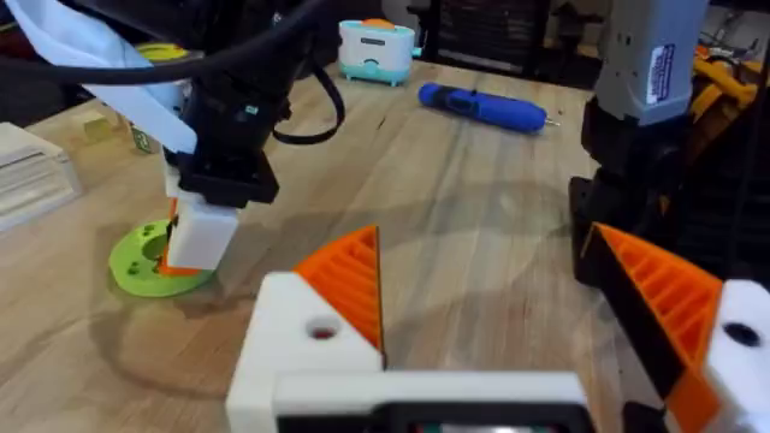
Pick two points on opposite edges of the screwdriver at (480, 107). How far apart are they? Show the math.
Actual span ~ 23.6 cm
Edge pixels: (419, 95), (557, 123)
Span in pixels = sqrt((557 - 419)**2 + (123 - 95)**2) = 141 px
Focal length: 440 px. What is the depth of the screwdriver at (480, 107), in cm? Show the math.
Depth = focal length * actual span / span in pixels = 440 * 23.6 / 141 = 73.6 cm
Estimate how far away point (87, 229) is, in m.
0.43
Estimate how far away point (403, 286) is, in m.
0.40
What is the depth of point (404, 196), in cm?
51.5
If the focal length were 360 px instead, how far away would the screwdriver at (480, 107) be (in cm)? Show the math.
Depth = focal length * actual span / span in pixels = 360 * 23.6 / 141 = 60.3 cm
